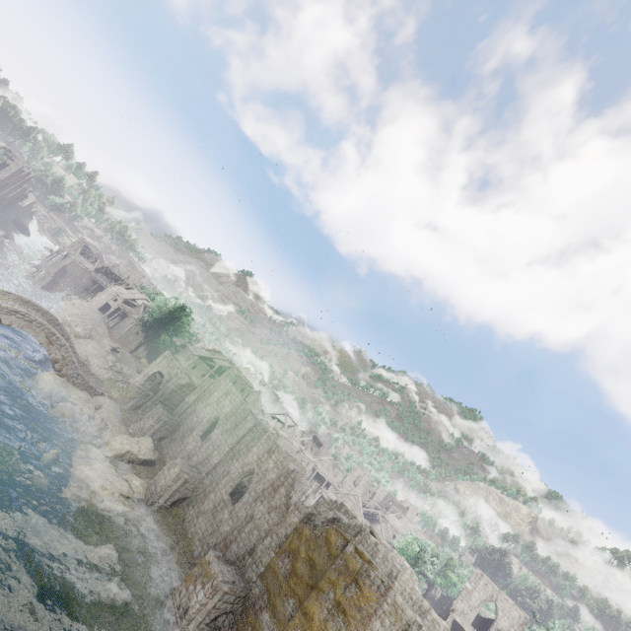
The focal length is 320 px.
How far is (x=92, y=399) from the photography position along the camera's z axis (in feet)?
108

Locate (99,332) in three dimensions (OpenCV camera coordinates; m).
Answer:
(-35.39, 2.82, 51.59)

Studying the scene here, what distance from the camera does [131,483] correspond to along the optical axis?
86.2ft

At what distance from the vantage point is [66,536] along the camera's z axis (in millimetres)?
19109

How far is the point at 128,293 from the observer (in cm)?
7494

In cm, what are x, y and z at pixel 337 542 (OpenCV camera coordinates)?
(144, 1472, 2044)

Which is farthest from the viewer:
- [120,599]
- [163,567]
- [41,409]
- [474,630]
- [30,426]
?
[474,630]

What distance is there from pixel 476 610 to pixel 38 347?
5985cm

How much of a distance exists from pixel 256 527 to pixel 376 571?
30.6 feet

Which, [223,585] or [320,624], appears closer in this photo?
[320,624]

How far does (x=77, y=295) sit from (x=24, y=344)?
48.3m

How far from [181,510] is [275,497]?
30.9 ft

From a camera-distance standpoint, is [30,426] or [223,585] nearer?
[223,585]

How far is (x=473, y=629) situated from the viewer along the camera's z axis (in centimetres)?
3597

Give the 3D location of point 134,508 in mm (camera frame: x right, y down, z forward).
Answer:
(-13861, 14768, 24172)

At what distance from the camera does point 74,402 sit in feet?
104

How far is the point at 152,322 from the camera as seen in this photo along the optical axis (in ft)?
184

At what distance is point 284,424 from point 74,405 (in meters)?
49.2

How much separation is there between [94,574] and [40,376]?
822 inches

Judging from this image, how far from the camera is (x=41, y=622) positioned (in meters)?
14.6

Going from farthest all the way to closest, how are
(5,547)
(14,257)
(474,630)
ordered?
1. (14,257)
2. (474,630)
3. (5,547)

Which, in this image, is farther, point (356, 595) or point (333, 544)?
point (333, 544)

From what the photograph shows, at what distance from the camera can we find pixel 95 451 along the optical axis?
2714 cm
